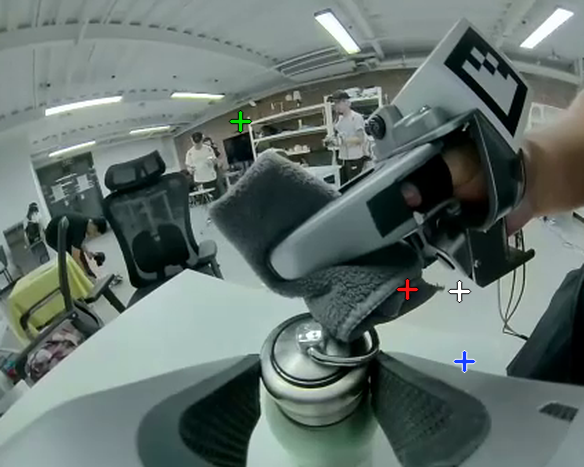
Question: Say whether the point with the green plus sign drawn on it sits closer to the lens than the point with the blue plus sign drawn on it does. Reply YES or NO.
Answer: NO

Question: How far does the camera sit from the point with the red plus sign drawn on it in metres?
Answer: 0.12 meters

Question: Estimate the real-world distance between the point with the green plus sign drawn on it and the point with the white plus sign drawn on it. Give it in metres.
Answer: 5.33 meters

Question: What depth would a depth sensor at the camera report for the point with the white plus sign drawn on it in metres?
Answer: 1.27 meters

